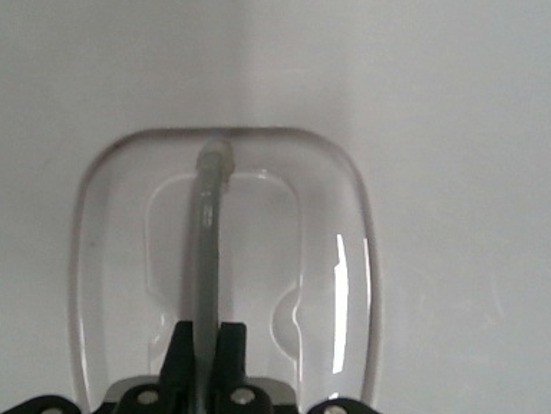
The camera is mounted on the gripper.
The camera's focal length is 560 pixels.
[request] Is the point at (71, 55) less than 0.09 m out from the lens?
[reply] no
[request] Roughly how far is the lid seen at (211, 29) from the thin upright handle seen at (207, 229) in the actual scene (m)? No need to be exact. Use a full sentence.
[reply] Taking depth into account, the lid seen at (211, 29) and the thin upright handle seen at (207, 229) are 0.06 m apart.
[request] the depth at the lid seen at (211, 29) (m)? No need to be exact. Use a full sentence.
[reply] The picture puts the lid seen at (211, 29) at a depth of 0.16 m.
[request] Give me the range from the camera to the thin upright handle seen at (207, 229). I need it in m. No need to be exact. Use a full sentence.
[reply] In camera coordinates, the thin upright handle seen at (207, 229) has a depth of 0.16 m.
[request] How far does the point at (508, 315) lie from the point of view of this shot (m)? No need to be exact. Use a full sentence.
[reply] The point at (508, 315) appears at a camera distance of 0.18 m.
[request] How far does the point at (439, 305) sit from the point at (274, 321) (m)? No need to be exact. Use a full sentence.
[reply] Taking depth into account, the point at (274, 321) and the point at (439, 305) are 0.05 m apart.
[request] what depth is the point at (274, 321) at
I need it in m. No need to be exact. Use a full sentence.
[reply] The point at (274, 321) sits 0.18 m from the camera.
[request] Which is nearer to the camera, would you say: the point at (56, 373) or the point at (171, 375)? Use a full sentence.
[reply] Weighing the point at (56, 373) against the point at (171, 375) for camera distance, the nearer is the point at (171, 375).
